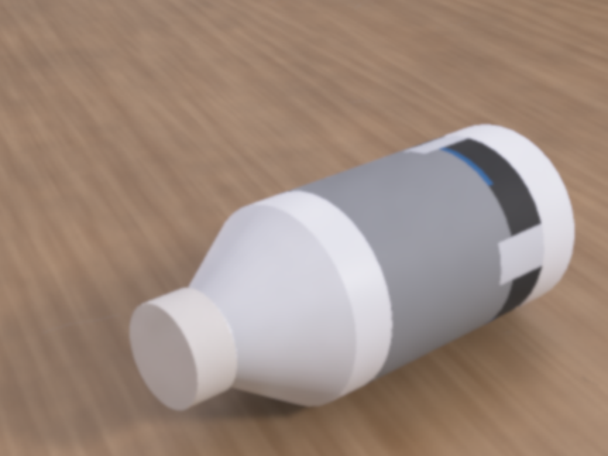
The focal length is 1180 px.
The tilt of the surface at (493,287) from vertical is 5 deg.
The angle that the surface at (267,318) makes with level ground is 65 deg.
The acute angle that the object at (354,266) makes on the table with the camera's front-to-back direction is 47 deg.
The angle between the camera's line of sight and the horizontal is 24 deg.
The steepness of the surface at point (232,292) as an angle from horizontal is 39 deg.
